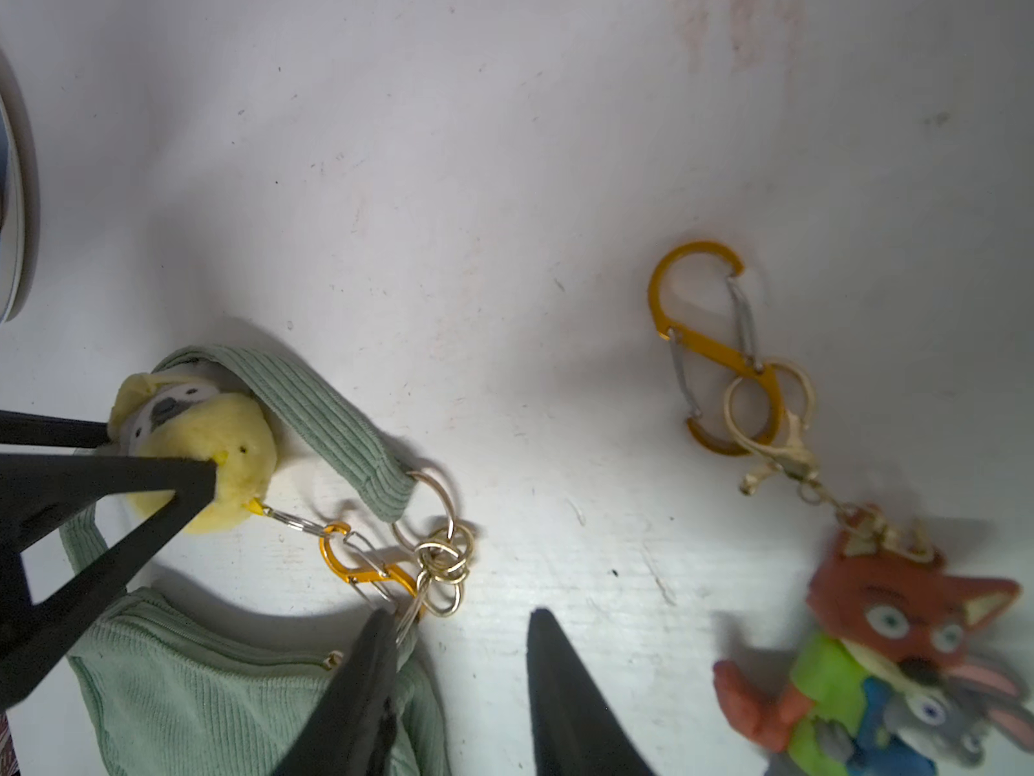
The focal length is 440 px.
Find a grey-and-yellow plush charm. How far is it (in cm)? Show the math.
Position in the image: (174, 416)
Edges: (144, 373), (251, 502)
Size in the image = sqrt((251 - 144)^2 + (502 - 373)^2) = 168 px
Physical size ≈ 6.8 cm
Depth = focal length * physical size / size in the image = 440 * 6.8 / 168 = 17.8 cm
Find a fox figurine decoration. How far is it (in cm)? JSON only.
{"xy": [898, 615], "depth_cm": 9.0}
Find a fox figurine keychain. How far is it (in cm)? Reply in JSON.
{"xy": [890, 704], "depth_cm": 9.6}
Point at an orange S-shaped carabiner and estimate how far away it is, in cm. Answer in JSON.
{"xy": [743, 362], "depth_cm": 11.1}
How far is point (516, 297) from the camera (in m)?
0.140
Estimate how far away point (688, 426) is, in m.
0.121
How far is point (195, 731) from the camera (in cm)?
24.3
